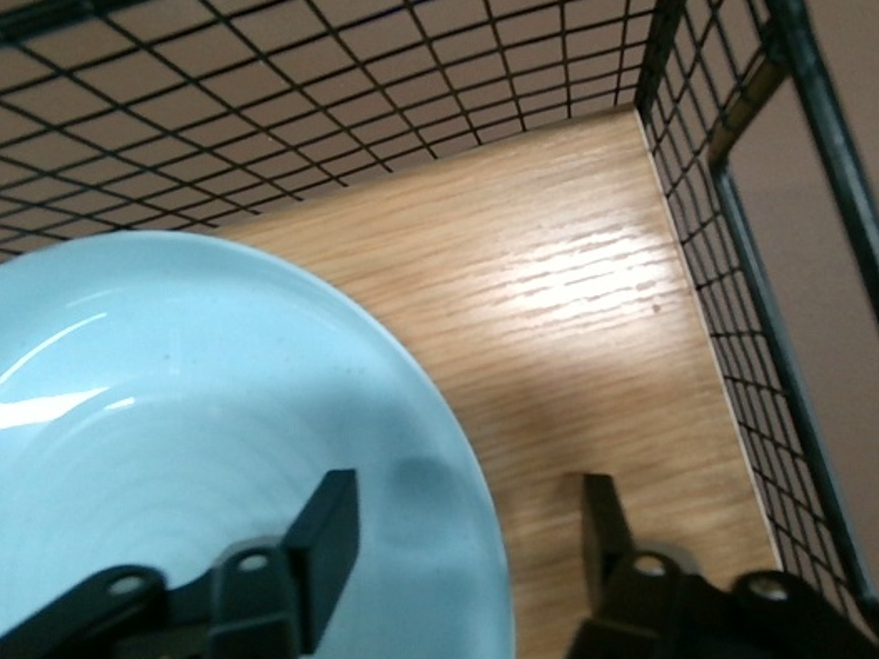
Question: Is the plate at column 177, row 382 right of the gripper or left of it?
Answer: Left.

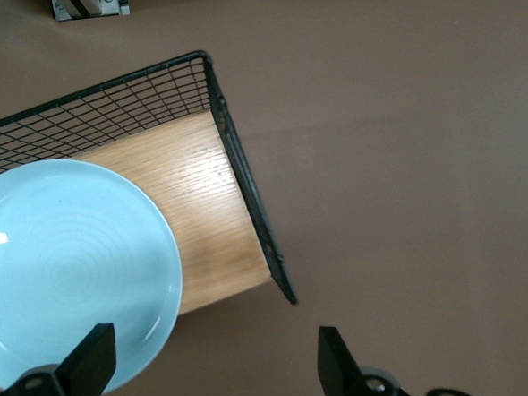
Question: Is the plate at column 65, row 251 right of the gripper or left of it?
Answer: Left.

